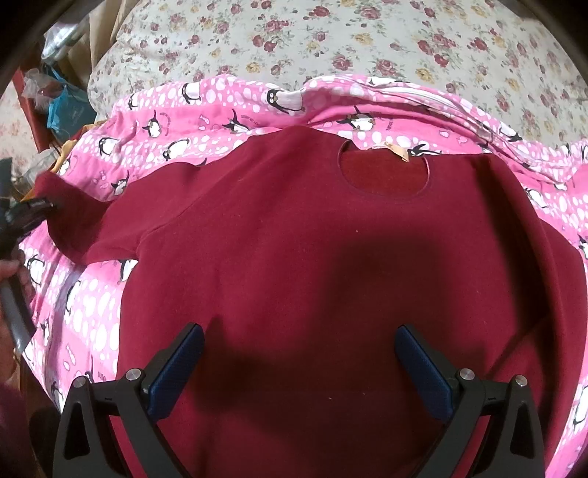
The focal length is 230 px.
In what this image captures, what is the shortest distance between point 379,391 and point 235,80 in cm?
38.3

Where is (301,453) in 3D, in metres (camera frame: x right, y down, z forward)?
(0.003, 0.095, 0.083)

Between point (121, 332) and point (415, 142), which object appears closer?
point (121, 332)

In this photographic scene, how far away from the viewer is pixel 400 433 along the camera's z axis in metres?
0.08

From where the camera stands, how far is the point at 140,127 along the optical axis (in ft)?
1.04

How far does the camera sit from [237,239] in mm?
151

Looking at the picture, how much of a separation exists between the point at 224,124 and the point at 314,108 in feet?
0.51

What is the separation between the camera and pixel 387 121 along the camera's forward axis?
23.6 centimetres

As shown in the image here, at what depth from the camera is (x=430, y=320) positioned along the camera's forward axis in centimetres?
11.3

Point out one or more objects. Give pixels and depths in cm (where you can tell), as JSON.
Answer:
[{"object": "maroon shirt", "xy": [312, 265], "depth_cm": 13.9}, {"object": "pink penguin blanket", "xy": [92, 320]}]

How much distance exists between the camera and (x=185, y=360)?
8.7 centimetres

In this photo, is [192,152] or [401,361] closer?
[401,361]

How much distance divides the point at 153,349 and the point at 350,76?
0.33m

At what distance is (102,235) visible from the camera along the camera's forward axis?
187mm

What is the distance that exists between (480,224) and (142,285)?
26.6cm

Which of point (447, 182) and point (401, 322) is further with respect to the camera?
point (447, 182)

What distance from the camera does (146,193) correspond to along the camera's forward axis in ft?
0.66

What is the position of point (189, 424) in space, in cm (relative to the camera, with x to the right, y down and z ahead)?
(-6.0, 9.3, 9.3)
